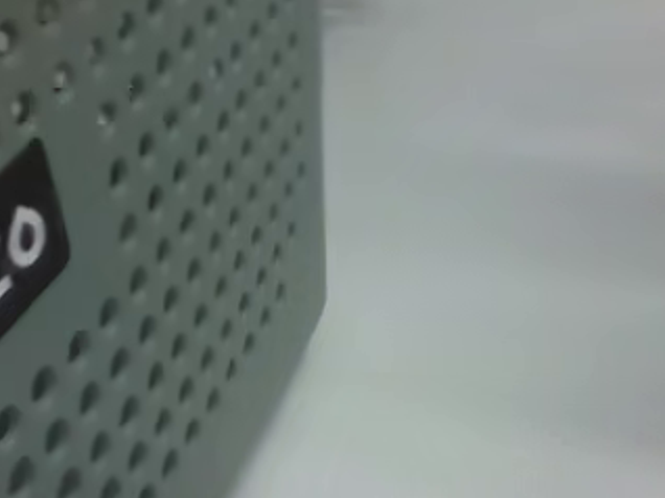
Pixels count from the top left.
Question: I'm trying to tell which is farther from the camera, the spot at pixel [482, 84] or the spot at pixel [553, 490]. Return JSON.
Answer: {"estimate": "spot at pixel [482, 84]"}

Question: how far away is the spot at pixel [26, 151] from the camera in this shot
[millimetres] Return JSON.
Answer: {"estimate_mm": 175}

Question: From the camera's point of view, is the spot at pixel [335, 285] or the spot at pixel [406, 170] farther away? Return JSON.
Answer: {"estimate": "spot at pixel [406, 170]"}

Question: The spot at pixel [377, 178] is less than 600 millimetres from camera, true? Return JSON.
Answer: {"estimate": true}

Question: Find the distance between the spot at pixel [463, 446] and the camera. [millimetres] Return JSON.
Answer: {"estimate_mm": 296}

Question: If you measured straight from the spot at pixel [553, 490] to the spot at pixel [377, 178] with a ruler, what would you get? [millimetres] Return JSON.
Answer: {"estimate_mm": 151}

